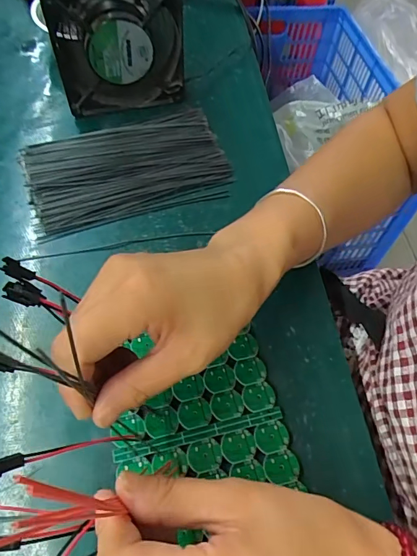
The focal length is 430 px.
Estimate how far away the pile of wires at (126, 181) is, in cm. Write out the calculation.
Opposite edges: (29, 201), (225, 153)
Physical size: about 18.8 cm
Apparent size = sqrt((225 - 29)^2 + (201 - 153)^2) = 202 px
Depth = focal length * physical size / apparent size = 430 * 18.8 / 202 = 40.0 cm
